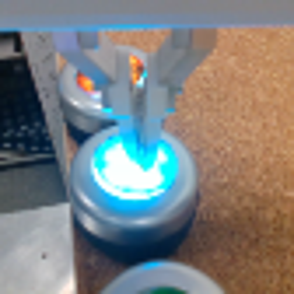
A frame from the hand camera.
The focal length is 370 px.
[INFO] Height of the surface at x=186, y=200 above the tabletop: 35 millimetres
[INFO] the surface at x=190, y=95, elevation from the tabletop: 0 millimetres
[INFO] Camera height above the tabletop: 192 millimetres
